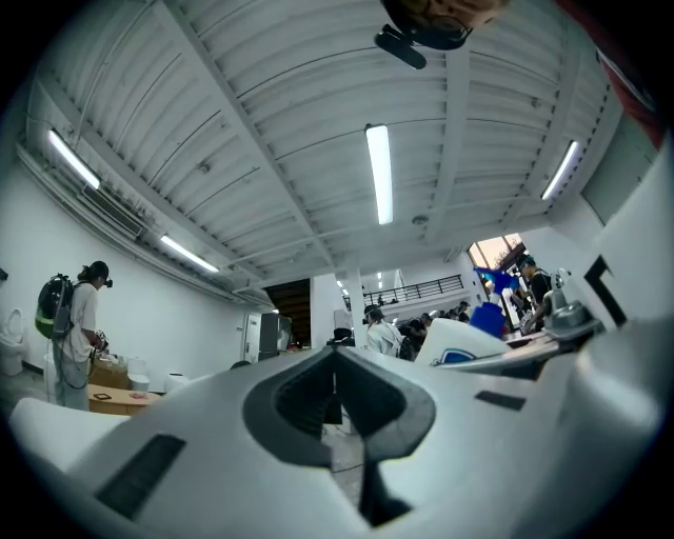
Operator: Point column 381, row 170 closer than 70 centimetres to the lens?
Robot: No
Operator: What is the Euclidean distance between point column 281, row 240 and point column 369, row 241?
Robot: Around 152 centimetres
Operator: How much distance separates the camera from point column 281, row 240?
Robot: Around 255 centimetres
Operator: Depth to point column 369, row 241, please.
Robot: Around 277 centimetres
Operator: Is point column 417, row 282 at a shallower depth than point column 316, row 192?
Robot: No
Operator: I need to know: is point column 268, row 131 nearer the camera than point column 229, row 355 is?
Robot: Yes
